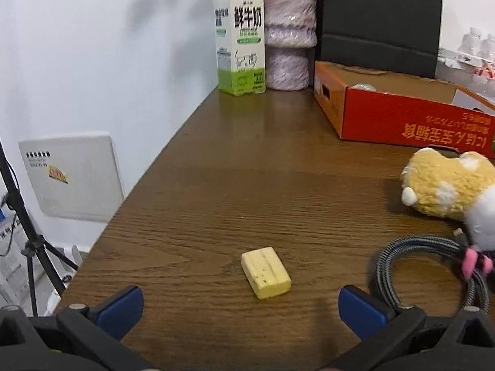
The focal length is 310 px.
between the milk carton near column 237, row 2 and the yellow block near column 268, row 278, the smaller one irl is the yellow block.
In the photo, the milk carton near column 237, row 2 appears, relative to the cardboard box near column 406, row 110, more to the left.
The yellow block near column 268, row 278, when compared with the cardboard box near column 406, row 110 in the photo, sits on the left.
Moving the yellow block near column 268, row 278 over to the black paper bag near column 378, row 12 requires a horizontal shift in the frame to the right.
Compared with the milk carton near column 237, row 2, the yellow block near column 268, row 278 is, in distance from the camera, closer.
